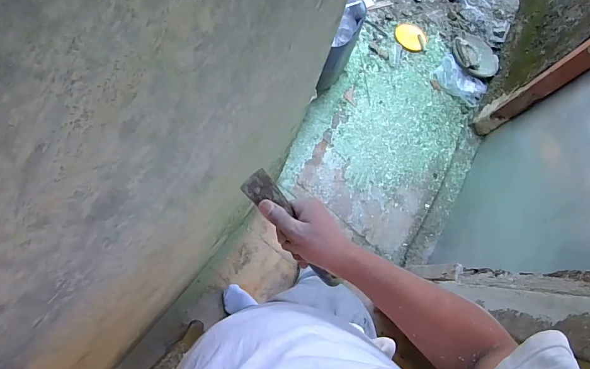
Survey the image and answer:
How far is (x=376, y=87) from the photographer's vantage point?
1.641 m

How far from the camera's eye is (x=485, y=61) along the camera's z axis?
1.641m

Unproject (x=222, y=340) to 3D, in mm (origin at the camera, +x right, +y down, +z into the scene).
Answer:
(-72, 165, 380)

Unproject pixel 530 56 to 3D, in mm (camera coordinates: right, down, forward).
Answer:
(963, -504, 1262)

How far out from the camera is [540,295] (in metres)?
0.643

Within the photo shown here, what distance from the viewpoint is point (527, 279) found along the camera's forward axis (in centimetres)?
72.4

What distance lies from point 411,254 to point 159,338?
3.449 feet

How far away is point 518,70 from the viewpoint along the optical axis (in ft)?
4.424

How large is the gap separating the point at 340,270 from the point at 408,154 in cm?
124.2

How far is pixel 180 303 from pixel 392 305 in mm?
1107

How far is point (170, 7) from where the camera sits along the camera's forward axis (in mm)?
149

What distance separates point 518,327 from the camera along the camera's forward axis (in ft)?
2.090

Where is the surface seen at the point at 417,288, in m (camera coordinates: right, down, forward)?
(0.142, 0.110, 0.410)

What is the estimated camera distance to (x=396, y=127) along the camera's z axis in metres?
1.608

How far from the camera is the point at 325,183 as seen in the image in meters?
1.514
